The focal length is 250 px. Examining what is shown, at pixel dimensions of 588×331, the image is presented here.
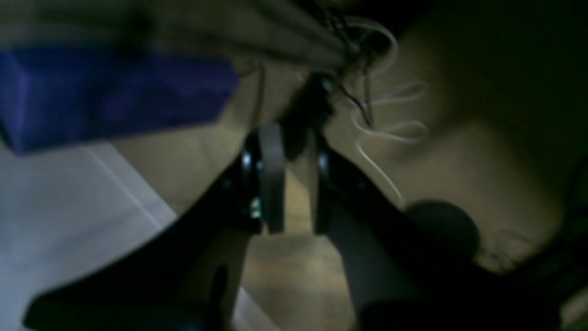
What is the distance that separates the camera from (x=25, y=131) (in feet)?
0.306

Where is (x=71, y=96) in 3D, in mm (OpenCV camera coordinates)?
(-87, -27, 97)

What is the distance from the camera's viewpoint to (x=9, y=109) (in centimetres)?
9.0

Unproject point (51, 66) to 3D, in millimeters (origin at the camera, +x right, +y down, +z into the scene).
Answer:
(-86, -35, 87)

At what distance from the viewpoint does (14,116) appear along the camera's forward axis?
0.296 feet

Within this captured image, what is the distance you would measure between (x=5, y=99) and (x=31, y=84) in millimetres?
16

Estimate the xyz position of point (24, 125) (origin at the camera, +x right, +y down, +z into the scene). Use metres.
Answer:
(-0.100, -0.015, 0.092)

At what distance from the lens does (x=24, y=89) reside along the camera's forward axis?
84mm

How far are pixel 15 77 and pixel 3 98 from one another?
0.014 metres

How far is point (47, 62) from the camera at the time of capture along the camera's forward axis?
0.285 feet

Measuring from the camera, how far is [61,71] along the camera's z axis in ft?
0.294

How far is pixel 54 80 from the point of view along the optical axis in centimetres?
8.8

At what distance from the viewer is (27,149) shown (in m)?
0.099

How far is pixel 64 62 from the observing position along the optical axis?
9.1 centimetres
